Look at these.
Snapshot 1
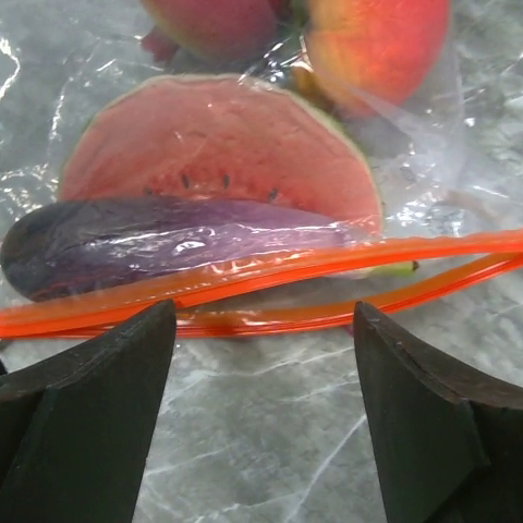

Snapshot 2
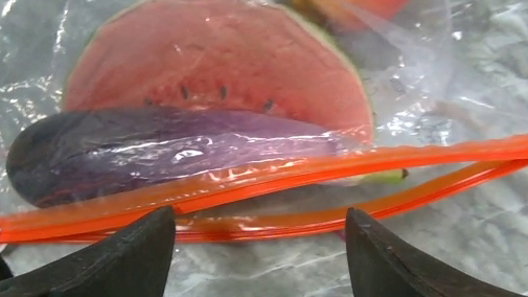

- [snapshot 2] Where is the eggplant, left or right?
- left
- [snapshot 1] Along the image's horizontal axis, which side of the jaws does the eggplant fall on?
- left
